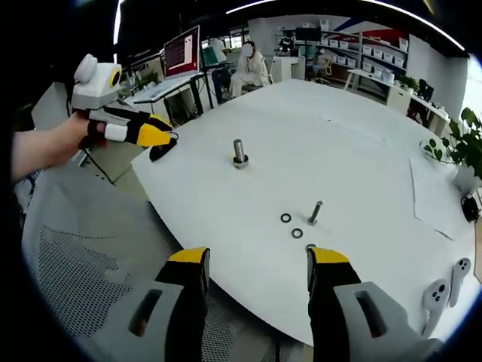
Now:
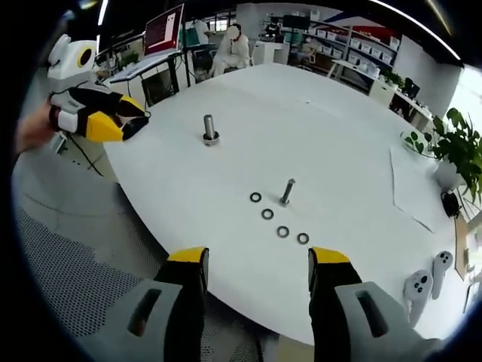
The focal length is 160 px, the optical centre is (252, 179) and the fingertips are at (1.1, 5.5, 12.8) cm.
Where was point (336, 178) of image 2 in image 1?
[359, 195]
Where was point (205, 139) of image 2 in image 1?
[235, 162]
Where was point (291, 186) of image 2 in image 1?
[319, 207]
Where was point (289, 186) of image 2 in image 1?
[317, 207]
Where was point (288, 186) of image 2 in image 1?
[316, 207]
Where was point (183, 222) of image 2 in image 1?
[216, 240]
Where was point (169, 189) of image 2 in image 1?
[202, 209]
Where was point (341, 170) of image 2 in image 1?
[364, 187]
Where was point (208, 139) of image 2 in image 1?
[238, 163]
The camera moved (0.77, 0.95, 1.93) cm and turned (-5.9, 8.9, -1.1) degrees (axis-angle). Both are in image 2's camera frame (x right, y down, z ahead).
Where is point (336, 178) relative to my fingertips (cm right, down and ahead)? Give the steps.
Match in image 1: (359, 195)
Lens distortion: too large to triangulate
Estimated depth: about 29.2 cm
Right of the camera: about 17.1 cm
Down from the camera: about -0.3 cm
From the fingertips = (right, down, depth) - fingertips = (17.1, -0.3, 29.2) - (1.1, 5.5, 12.8) = (16.0, -5.8, 16.4) cm
Is that point where the fingertips would close? no
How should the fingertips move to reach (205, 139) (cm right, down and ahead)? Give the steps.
Match in image 1: (235, 162)
Lens distortion: small
With the camera's turn undone = (235, 162) rotated by (5.9, -8.9, 1.1) degrees = (209, 144)
Parallax in y = 144 - 139 = 5 px, too small to triangulate
Estimated depth: about 32.7 cm
Right of the camera: about -10.0 cm
Down from the camera: about -8.8 cm
From the fingertips = (right, down, depth) - fingertips = (-10.0, -8.8, 32.7) - (1.1, 5.5, 12.8) = (-11.1, -14.3, 19.9) cm
Is that point where the fingertips would close? no
